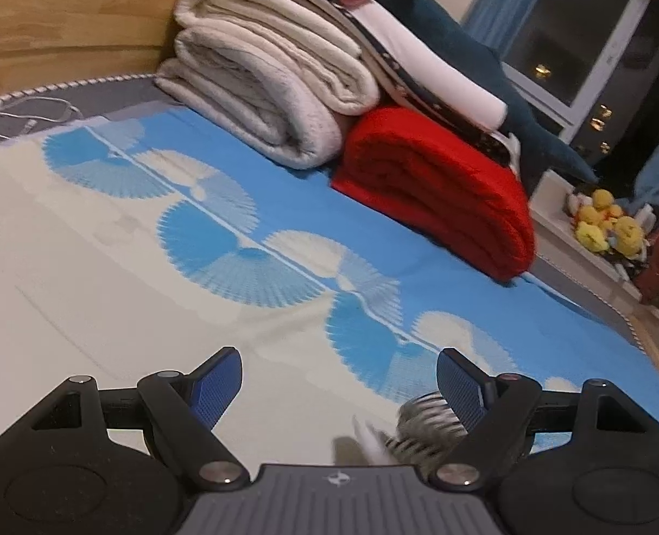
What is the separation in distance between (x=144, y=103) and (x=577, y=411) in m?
1.08

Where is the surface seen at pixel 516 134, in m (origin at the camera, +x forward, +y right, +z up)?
(1.079, 0.557, 0.396)

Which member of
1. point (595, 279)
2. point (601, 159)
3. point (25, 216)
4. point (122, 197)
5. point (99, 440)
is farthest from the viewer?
point (601, 159)

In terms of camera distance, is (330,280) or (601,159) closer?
(330,280)

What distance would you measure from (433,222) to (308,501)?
3.349ft

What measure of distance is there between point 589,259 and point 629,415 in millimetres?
1708

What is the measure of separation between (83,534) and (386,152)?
977 millimetres

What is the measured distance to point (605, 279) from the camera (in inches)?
57.32

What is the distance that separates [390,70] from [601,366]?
3.326 feet

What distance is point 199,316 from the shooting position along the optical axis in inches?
19.27

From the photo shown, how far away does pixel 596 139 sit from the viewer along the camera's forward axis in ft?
6.58

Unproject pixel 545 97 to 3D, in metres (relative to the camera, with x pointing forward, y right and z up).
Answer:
(1.962, 1.246, 0.983)

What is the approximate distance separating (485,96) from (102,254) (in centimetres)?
96.0

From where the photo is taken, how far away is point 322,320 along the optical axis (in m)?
0.59

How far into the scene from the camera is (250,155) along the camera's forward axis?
0.95m

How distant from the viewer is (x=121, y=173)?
0.64 m

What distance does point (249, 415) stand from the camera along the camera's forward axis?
1.345ft

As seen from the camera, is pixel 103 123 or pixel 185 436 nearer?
pixel 185 436

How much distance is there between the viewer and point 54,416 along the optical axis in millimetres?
74

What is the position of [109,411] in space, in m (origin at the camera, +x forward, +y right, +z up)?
(0.084, -0.054, -0.035)

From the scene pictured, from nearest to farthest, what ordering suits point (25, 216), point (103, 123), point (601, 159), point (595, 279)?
1. point (25, 216)
2. point (103, 123)
3. point (595, 279)
4. point (601, 159)

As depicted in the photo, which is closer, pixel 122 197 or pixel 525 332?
pixel 122 197

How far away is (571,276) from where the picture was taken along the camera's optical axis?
4.863ft
